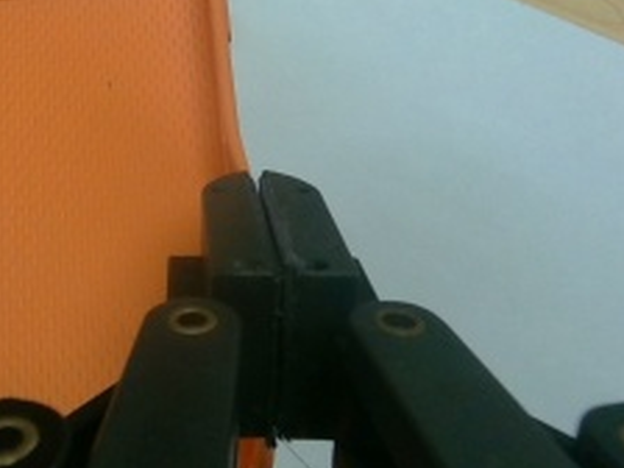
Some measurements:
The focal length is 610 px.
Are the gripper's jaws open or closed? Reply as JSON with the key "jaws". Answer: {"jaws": "closed"}
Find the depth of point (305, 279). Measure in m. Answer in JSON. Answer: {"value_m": 0.076}
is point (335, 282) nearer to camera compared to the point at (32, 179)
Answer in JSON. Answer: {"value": true}
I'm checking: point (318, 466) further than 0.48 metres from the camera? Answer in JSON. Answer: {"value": false}
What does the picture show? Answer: A black robot gripper is seen from above an orange textured item lying beside a plain pale surface.
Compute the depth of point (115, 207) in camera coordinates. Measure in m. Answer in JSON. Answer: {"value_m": 0.105}
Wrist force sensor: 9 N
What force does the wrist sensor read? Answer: 9 N
